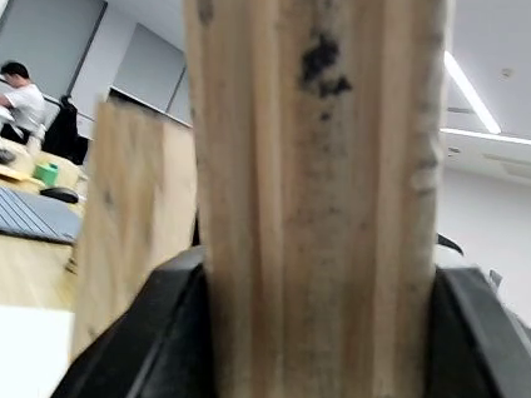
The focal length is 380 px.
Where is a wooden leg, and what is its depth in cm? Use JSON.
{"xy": [316, 44], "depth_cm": 6.2}
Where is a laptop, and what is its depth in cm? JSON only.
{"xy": [10, 213], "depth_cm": 69.3}
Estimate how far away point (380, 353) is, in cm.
7.2
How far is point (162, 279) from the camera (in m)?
0.070
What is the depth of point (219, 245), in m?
0.072
